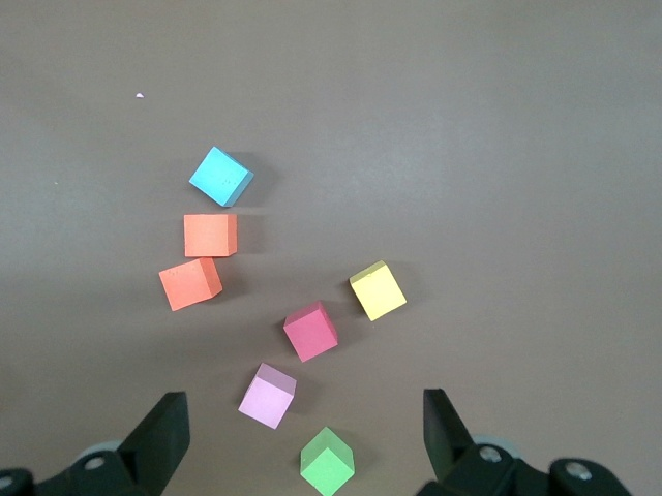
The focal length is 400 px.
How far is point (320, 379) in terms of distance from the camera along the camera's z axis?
645mm

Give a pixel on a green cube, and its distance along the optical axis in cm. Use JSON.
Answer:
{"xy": [327, 462], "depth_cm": 59.8}

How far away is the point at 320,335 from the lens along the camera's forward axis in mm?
576

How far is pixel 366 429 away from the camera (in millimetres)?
654

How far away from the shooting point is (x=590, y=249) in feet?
2.064

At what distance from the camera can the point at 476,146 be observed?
2.010 feet

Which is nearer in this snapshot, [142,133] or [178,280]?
[178,280]

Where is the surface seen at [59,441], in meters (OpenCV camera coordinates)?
(-0.447, 0.314, 0.646)

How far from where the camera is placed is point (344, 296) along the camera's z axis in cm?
63.3

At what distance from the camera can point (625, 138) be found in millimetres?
613

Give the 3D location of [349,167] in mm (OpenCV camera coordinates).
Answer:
(24, -125, 614)

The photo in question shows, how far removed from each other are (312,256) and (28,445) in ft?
1.829

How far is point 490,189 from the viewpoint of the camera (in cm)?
61.9

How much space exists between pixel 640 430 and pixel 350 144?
671mm

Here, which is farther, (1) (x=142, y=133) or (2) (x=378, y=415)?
(2) (x=378, y=415)

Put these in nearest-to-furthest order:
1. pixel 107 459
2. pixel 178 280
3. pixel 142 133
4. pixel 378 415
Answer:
pixel 107 459
pixel 178 280
pixel 142 133
pixel 378 415

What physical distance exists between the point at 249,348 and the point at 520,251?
1.497 ft

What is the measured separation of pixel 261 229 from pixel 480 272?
35.1 cm
